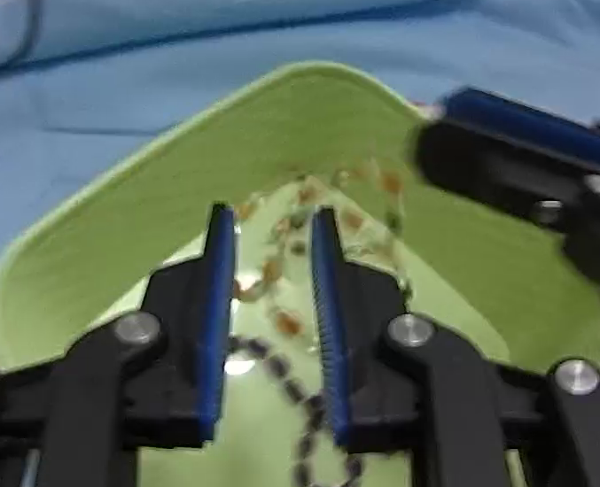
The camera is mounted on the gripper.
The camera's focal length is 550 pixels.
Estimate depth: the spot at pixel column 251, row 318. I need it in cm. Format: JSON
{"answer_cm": 20.7}
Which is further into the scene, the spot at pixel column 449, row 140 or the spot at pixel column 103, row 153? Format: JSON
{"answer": "spot at pixel column 103, row 153"}
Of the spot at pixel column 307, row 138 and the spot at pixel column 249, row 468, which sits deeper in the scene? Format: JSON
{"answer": "spot at pixel column 307, row 138"}
